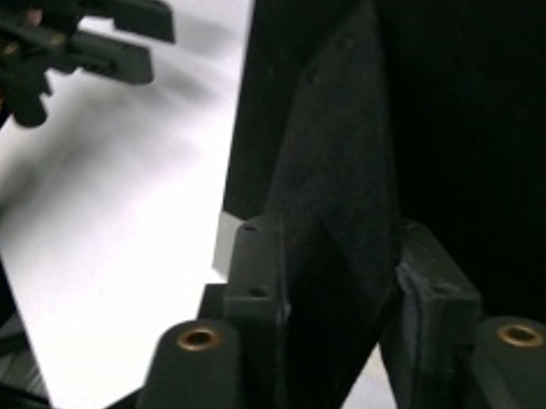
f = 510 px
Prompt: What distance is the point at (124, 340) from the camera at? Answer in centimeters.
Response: 26.0 centimeters.

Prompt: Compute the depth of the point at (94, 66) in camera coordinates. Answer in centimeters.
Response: 26.8 centimeters.

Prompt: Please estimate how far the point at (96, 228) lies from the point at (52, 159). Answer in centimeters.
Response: 10.8 centimeters.

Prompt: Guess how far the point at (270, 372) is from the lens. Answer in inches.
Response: 2.8 inches.

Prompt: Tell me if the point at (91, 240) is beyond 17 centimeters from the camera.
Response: Yes.

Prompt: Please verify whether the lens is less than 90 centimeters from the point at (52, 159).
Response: Yes.

